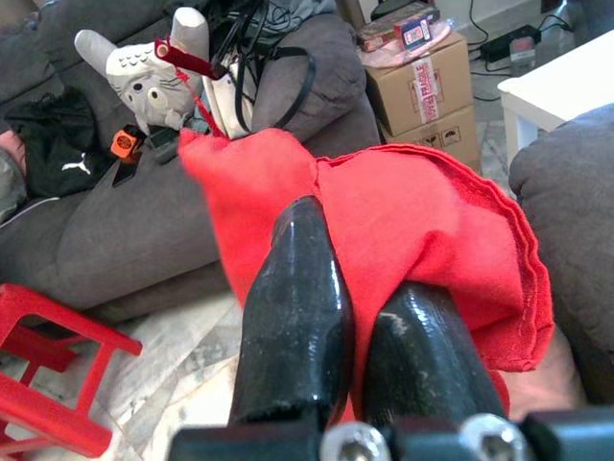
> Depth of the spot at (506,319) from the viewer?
7.4 cm
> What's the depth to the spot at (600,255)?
33.4 cm
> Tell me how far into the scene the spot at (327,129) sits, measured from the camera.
85.3 cm
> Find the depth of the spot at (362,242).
6.1 cm
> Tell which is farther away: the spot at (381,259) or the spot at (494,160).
The spot at (494,160)
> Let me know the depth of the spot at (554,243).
37.1 cm
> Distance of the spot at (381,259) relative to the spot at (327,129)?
82.5 cm
